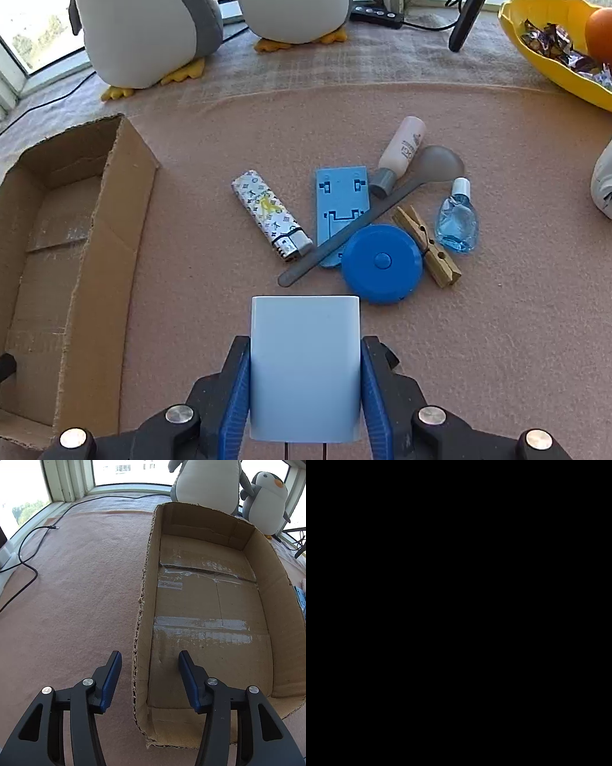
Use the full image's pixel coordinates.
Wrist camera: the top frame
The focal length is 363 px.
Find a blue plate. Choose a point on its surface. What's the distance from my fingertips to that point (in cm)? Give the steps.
Where the fingertips would meet: at (308, 353), depth ≈ 12.9 cm
Blue plate: at (341, 212), depth ≈ 24.7 cm
Ahead = object depth - fingertip depth = 24.7 - 12.9 = 11.8 cm
Right of the fingertips ≈ 2.4 cm
Down from the fingertips ≈ -6.4 cm
Straight-line distance = √(ahead² + right² + down²) = √(11.8² + 2.4² + (-6.4)²) = 13.6 cm
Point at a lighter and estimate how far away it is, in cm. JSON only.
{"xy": [270, 215], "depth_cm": 25.1}
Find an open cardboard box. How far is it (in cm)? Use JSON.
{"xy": [109, 221], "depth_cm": 22.9}
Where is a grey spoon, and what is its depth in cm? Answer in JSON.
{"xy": [379, 203], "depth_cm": 24.2}
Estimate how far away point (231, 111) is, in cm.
32.5
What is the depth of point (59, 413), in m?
0.154
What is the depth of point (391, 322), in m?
0.213
